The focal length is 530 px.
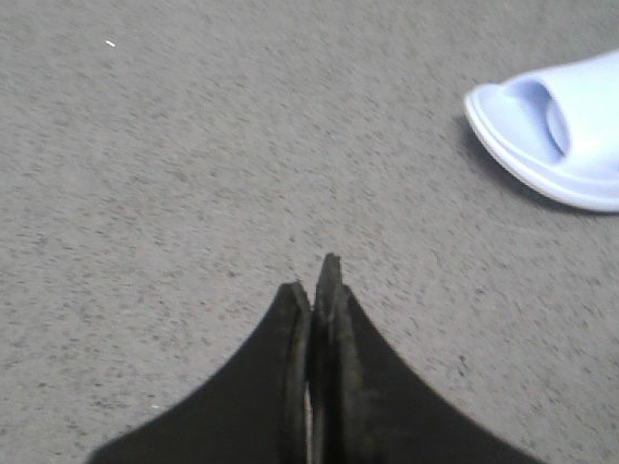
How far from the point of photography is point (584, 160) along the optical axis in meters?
0.306

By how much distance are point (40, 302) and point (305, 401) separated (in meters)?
0.237

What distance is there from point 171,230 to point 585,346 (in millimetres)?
233

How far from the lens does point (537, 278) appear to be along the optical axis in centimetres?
29.8

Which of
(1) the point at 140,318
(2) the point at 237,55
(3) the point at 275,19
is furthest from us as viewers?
(3) the point at 275,19

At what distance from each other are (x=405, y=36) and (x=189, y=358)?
12.39 inches

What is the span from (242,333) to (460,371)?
0.360 feet

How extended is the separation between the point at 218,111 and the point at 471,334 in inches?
8.98

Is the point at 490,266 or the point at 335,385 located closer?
the point at 335,385

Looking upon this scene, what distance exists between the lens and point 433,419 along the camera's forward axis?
7.1 cm

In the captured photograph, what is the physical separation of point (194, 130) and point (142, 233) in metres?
0.091

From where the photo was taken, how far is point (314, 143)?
361 millimetres

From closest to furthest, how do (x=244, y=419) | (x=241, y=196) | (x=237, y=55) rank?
(x=244, y=419), (x=241, y=196), (x=237, y=55)

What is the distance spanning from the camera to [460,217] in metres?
0.323

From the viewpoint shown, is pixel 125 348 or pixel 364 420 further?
pixel 125 348

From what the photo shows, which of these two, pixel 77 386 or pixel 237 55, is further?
pixel 237 55

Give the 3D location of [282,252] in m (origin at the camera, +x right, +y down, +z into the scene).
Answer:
(-0.015, 0.011, 0.307)

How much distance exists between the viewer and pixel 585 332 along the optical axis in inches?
10.95

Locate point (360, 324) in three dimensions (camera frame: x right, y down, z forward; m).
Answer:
(0.010, 0.018, 0.104)

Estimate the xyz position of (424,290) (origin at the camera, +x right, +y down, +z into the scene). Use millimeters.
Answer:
(63, 32, 293)

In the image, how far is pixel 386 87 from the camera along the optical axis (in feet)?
1.304

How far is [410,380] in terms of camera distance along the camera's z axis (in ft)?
0.272

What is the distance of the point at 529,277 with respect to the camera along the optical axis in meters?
0.298
